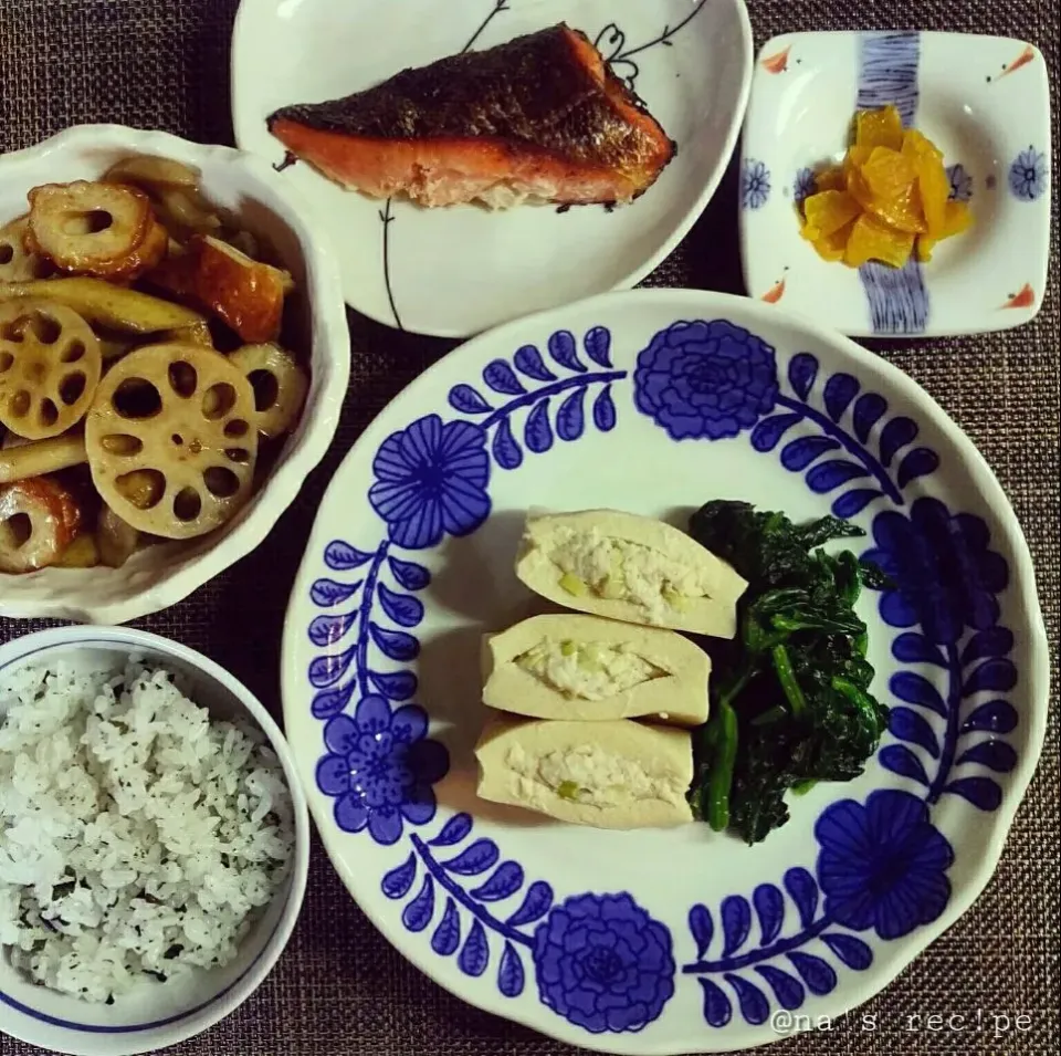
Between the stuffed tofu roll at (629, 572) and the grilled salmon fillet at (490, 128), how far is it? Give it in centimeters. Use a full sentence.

From the grilled salmon fillet at (490, 128) to the stuffed tofu roll at (629, 572) it is 14.9 centimeters.

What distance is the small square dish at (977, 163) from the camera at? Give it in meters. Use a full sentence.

Measured from the camera, the small square dish at (977, 163) is 0.485 meters away.

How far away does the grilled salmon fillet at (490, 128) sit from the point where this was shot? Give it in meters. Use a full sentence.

The depth of the grilled salmon fillet at (490, 128) is 0.469 meters.

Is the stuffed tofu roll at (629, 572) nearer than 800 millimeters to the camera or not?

Yes

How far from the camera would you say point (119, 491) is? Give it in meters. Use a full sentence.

The distance from the camera to point (119, 491) is 0.403 meters.

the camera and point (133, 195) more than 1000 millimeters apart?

No

